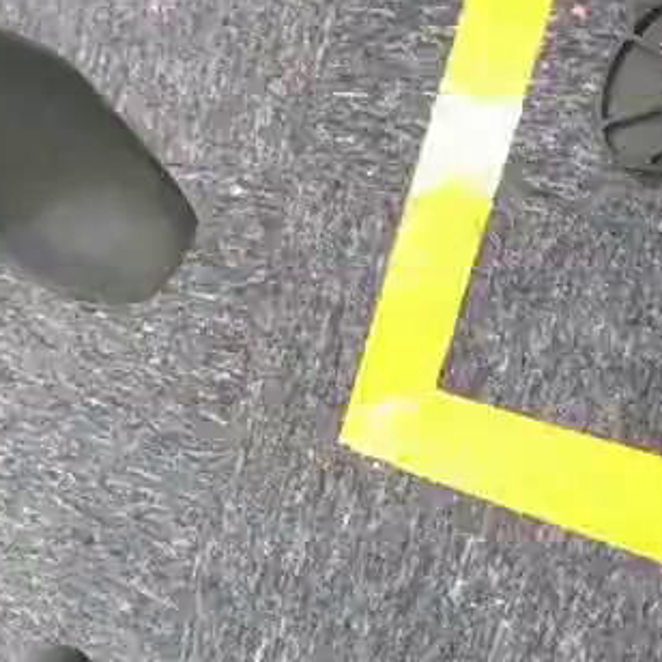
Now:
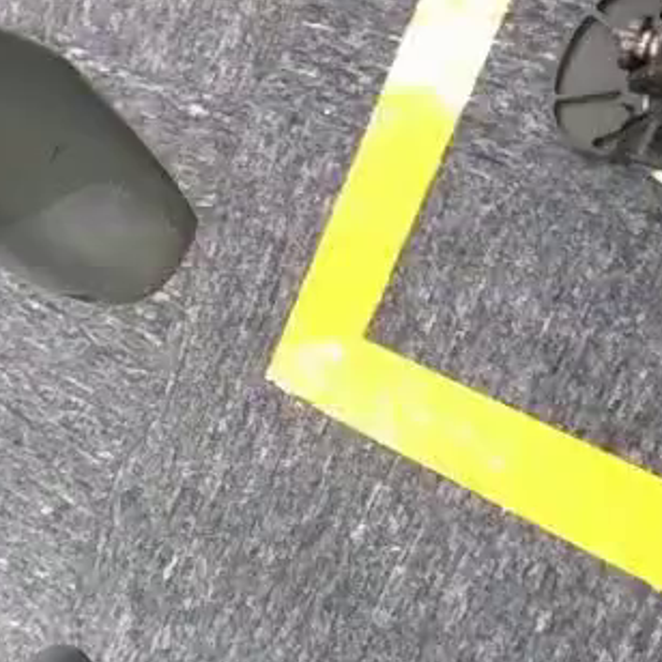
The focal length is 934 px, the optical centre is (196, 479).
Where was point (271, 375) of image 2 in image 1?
[345, 439]
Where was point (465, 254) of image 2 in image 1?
[531, 291]
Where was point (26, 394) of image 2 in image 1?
[93, 491]
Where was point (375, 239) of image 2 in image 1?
[435, 289]
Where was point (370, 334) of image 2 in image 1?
[443, 384]
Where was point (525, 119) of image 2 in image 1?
[574, 150]
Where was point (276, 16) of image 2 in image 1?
[306, 91]
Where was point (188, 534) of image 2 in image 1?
[275, 613]
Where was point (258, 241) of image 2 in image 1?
[315, 308]
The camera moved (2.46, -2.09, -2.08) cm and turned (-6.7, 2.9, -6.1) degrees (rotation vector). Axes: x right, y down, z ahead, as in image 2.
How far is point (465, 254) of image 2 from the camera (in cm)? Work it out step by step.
Match in image 1: (531, 291)
Lens distortion: small
With the camera's turn undone = (531, 291) rotated by (6.7, -2.9, 6.1) degrees = (511, 214)
Parallax in x = 511 − 465 = 46 px
Pixels from centre = 511 − 196 = 315 px
Depth = (focal length × move right − pixels from centre × move ahead) ÷ parallax = (934 × 2.46 − 315 × (-2.08)) ÷ 46 = (2297.64 − (-655.2)) ÷ 46 = 2952.84 ÷ 46 = 64.2 cm
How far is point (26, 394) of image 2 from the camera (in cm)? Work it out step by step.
Match in image 1: (93, 491)
Lens distortion: small
With the camera's turn undone = (93, 491) rotated by (6.7, -2.9, 6.1) degrees = (49, 368)
Parallax in y = 368 − 394 = -26 px
Pixels from centre = 368 − 479 = -111 px
Depth = (focal length × move down − pixels from centre × move ahead) ÷ parallax = (934 × (-2.09) − (-111) × (-2.08)) ÷ (-26) = (-1952.06 − 230.88) ÷ (-26) = -2182.94 ÷ (-26) = 84.0 cm
